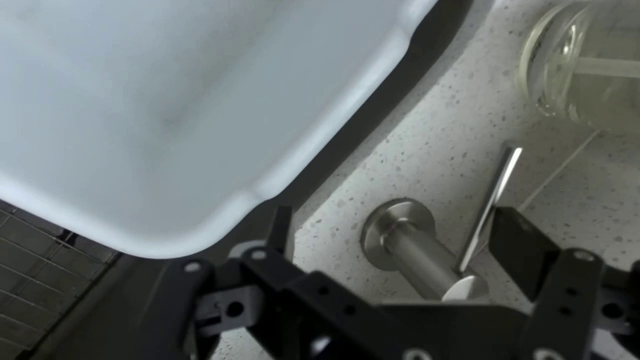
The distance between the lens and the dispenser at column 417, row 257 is 0.203 m.
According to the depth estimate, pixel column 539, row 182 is 0.265 m from the camera.
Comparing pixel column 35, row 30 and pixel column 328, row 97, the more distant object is pixel column 35, row 30.
